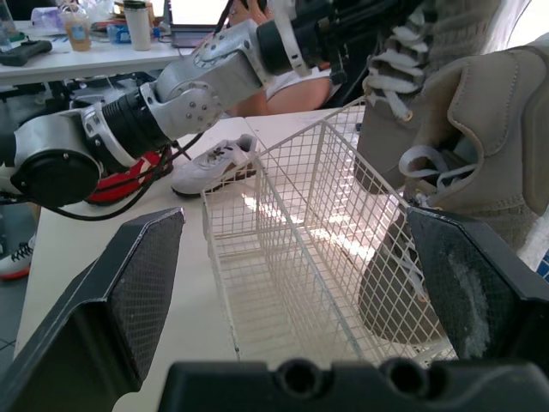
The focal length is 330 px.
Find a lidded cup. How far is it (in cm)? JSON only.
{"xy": [138, 22], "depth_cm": 110.7}
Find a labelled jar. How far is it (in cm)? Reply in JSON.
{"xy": [75, 28], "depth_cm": 107.8}
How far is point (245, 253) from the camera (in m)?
0.44
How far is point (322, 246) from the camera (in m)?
0.45
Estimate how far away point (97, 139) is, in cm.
28.2
